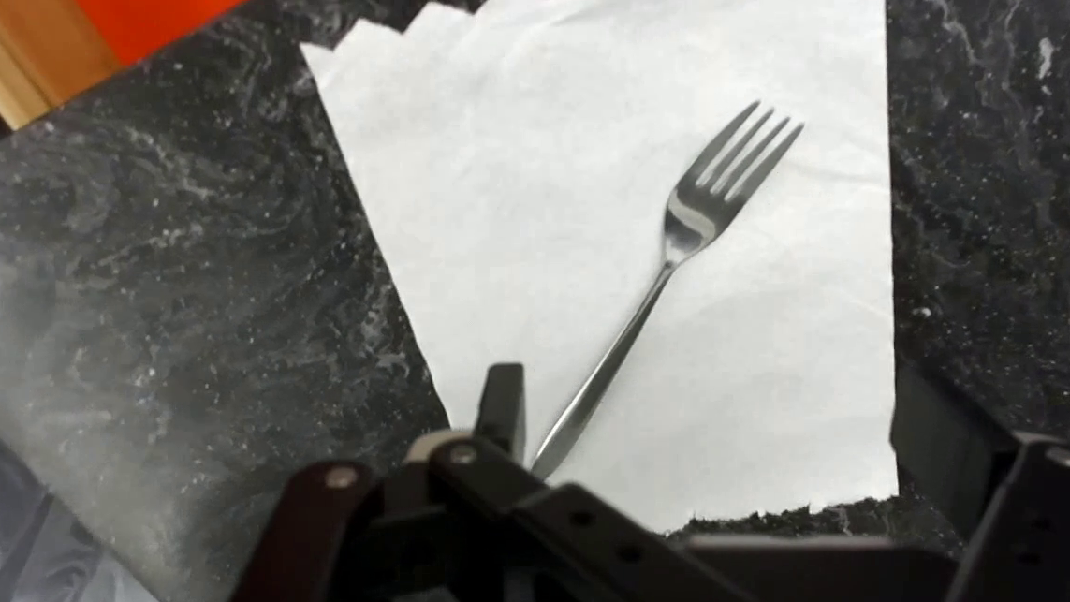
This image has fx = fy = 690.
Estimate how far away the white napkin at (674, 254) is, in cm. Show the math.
Real size ≈ 19.8 cm
Edges: (388, 263), (889, 248)
Apparent size = √((889 - 388)² + (263 - 248)²) = 501 px
Distance = focal length · real size / apparent size = 690 · 19.8 / 501 = 27.3 cm
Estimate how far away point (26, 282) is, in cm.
28.9
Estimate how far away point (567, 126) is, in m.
0.249
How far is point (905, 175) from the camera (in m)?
0.253
